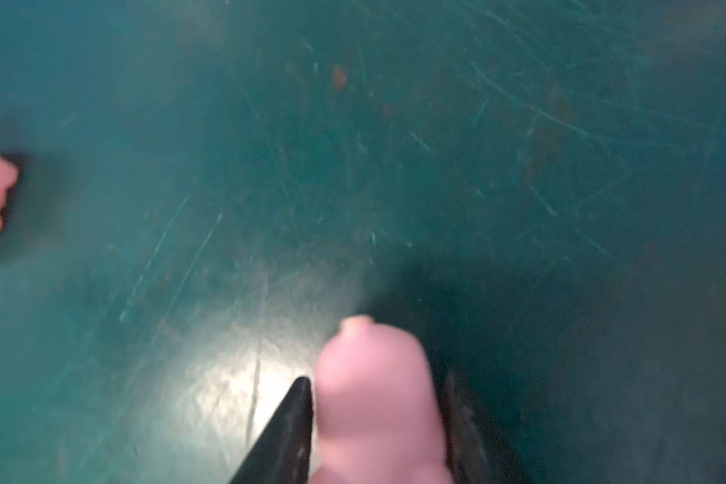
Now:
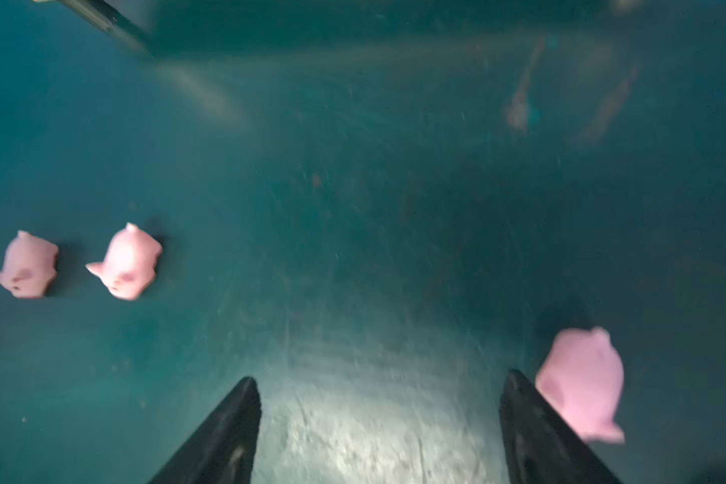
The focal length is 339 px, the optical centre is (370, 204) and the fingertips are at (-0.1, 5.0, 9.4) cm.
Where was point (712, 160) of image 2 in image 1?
out of view
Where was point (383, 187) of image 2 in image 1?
[487, 105]
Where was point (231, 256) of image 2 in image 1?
[153, 210]
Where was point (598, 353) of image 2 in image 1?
out of view
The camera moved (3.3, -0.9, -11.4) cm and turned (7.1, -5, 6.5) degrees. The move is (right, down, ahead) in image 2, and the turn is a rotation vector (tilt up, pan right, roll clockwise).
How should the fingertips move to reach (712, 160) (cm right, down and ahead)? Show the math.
Same point in image 1: out of view, so can't triangulate
Depth: about 17.1 cm
Right of the camera = (x - centre x) * depth / focal length = (712 - 370) * 17.1 / 339 = 17.3 cm
Down from the camera = (y - centre y) * depth / focal length = (160 - 204) * 17.1 / 339 = -2.2 cm
Offset = (right, down, depth) - fingertips = (17.3, -2.2, 17.1) - (-0.1, 5.0, 9.4) = (17.4, -7.2, 7.7) cm
Between the fingers? no
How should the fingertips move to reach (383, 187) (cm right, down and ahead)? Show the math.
Same point in image 1: (487, 105)
Lens distortion: small
Corrected for the turn = (487, 105) rotated by (-7.1, 5, -6.5) degrees = (507, 133)
Parallax in x = 507 - 383 = 124 px
Pixels from centre = 507 - 370 = 137 px
Depth = (focal length * move right - pixels from centre * move ahead) / parallax = (339 * 3.3 - 137 * (-11.4)) / 124 = (1118.7 - (-1561.8)) / 124 = 2680.5 / 124 = 21.6 cm
Right of the camera = (x - centre x) * depth / focal length = (383 - 370) * 21.6 / 339 = 0.8 cm
Down from the camera = (y - centre y) * depth / focal length = (187 - 204) * 21.6 / 339 = -1.1 cm
Offset = (right, down, depth) - fingertips = (0.8, -1.1, 21.6) - (-0.1, 5.0, 9.4) = (0.9, -6.1, 12.2) cm
Between the fingers? no
